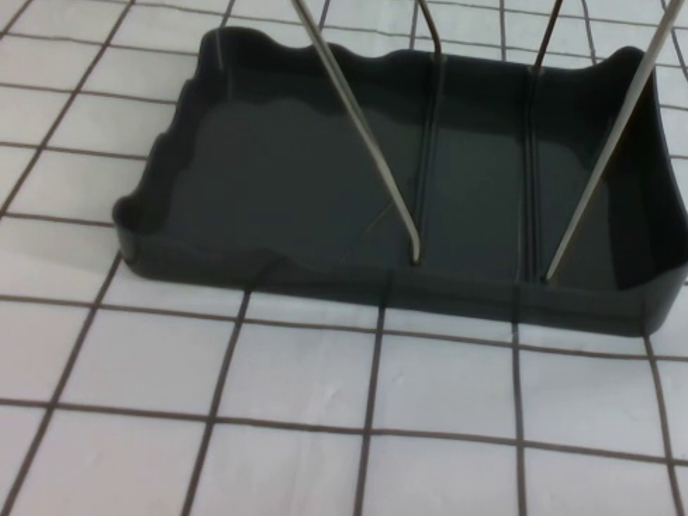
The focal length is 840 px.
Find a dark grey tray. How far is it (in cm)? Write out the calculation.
Pixel: (260, 193)
Endpoints: (161, 135), (678, 197)
Span in pixels = sqrt((678 - 161)^2 + (197 - 135)^2) = 521 px
True span: about 21.7 cm
Distance from the camera = focal length * true span / span in pixels = 840 * 21.7 / 521 = 35.0 cm
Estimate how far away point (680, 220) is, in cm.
32.8
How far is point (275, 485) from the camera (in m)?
0.255
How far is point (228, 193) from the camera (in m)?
0.348
